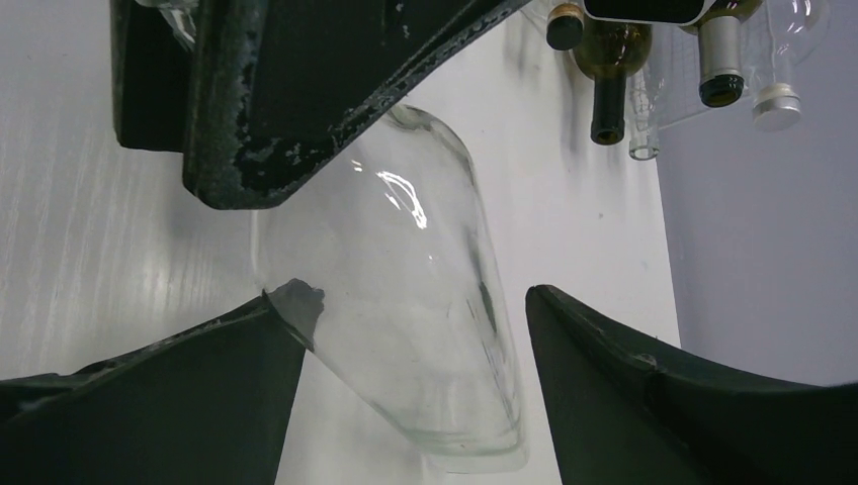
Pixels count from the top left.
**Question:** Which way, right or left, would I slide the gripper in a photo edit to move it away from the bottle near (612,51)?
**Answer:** Left

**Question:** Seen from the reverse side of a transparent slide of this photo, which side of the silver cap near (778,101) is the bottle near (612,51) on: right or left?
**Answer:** Right

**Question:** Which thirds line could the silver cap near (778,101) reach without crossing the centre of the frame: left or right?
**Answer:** Right

